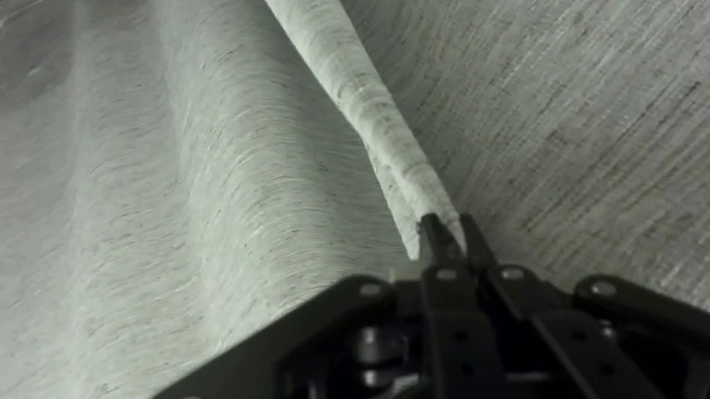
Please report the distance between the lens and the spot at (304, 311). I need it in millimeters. Estimated at 113 millimeters.
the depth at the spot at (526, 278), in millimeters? It's roughly 128 millimeters from the lens.
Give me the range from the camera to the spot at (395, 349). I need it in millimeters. 125 millimeters or so.
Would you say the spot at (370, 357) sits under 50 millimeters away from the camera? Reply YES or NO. NO.
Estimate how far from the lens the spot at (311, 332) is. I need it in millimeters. It's roughly 106 millimeters from the lens.
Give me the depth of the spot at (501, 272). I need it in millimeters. 130 millimeters from the camera.
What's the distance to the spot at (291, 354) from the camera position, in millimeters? I'd say 100 millimeters.
